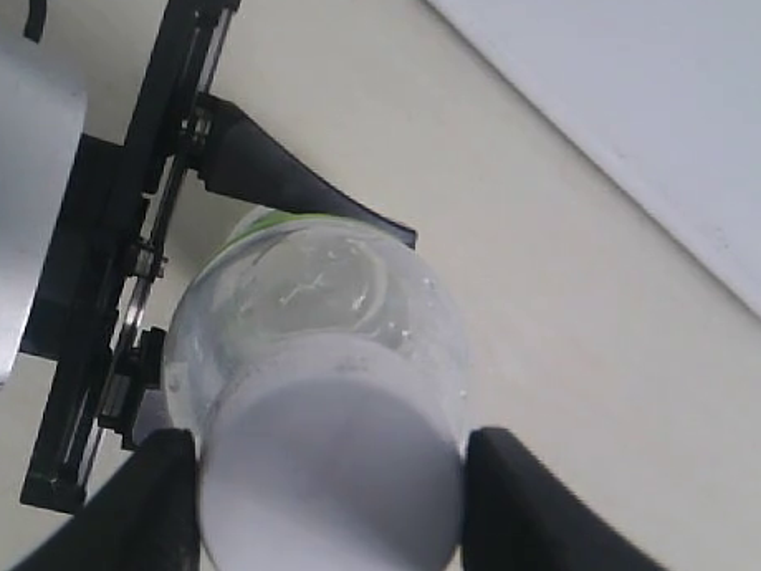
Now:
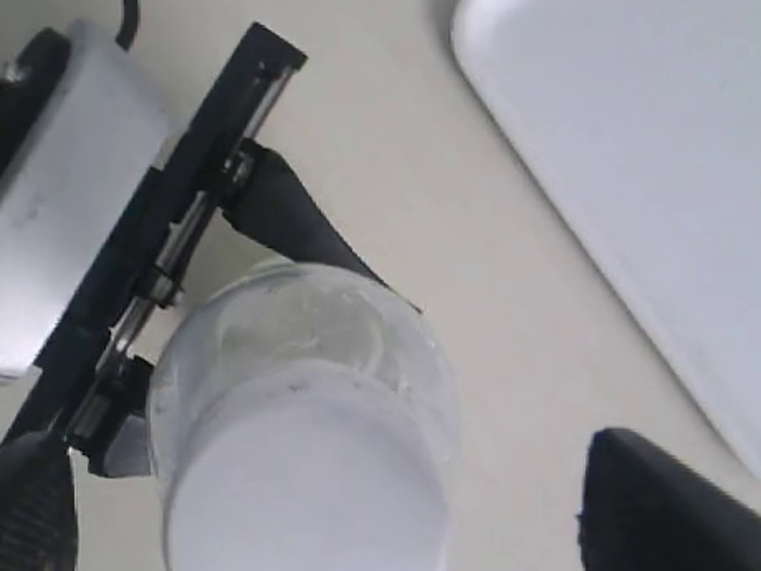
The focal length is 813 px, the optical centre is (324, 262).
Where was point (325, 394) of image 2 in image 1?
moved
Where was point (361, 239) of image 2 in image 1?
[349, 178]
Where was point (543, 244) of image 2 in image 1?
[532, 146]
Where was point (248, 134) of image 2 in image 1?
[202, 88]
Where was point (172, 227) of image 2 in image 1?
[149, 197]
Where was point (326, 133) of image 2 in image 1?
[294, 79]
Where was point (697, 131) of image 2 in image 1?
[669, 0]
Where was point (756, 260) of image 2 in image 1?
[753, 120]
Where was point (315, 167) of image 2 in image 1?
[290, 116]
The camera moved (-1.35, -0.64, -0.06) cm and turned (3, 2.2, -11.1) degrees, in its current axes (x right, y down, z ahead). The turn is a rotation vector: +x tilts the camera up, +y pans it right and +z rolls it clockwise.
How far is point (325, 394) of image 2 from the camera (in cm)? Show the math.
Match in image 1: it moved, so can't triangulate
Depth by eye ~ 12.0 cm
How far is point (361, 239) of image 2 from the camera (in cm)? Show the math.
Match in image 1: (349, 178)
Lens distortion: small
Corrected for the turn = (349, 178) rotated by (-3, -2.2, 11.1) degrees = (329, 224)
Disparity in x = 329 - 361 = -32 px
Pixels from centre = 329 - 324 = 5 px
Depth = (focal length * move right - pixels from centre * move ahead) / disparity = (813 * (-1.35) - 5 * (-0.06)) / (-32) = (-1097.55 - (-0.3)) / (-32) = -1097.25 / (-32) = 34.3 cm
